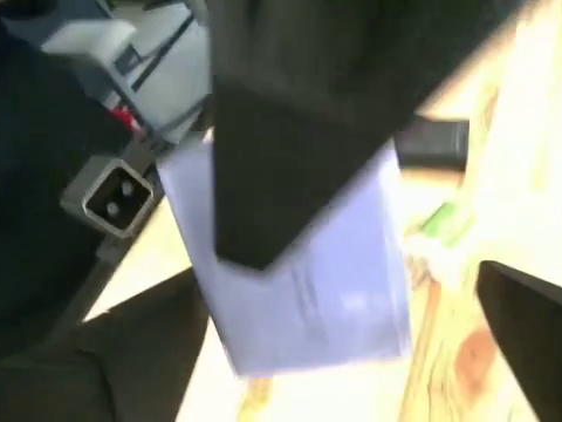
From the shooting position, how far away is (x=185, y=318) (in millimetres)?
88

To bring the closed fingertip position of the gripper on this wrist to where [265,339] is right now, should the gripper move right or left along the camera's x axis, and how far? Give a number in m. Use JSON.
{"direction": "left", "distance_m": 0.025}

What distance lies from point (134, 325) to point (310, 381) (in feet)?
0.529

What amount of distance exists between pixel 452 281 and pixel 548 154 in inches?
4.40

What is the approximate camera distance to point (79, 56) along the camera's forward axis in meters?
0.697

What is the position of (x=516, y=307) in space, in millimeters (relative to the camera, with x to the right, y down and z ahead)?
(55, 23, 83)

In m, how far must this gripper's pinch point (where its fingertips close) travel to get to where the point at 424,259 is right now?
0.107

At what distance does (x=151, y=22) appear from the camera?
242.1 centimetres

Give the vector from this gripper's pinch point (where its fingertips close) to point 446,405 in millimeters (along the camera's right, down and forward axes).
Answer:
(61, 77, 72)

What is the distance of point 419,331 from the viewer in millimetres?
201

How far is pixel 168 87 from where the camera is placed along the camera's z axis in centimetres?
197.1

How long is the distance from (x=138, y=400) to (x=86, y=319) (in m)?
0.245

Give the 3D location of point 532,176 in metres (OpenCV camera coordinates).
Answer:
(0.157, -0.022, 0.222)

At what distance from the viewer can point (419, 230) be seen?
0.201 meters

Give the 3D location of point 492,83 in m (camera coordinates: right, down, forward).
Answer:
(0.158, -0.095, 0.268)

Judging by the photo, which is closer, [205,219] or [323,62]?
[323,62]

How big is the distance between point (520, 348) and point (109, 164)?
0.886ft

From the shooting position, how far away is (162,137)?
327mm

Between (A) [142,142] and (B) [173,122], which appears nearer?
(A) [142,142]

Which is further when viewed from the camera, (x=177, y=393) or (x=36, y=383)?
(x=177, y=393)

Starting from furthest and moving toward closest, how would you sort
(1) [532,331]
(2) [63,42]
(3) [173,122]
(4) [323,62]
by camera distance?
(2) [63,42] > (3) [173,122] > (1) [532,331] > (4) [323,62]

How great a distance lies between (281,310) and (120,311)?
0.035 meters

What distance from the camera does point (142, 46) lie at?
2.295m

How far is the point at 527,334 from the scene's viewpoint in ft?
0.261

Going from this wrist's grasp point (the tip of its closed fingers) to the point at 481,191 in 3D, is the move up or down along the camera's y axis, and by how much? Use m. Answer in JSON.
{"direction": "up", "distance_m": 0.031}

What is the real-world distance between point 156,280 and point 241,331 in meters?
0.203

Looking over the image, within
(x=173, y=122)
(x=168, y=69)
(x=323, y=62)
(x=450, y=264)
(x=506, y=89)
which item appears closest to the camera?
(x=323, y=62)
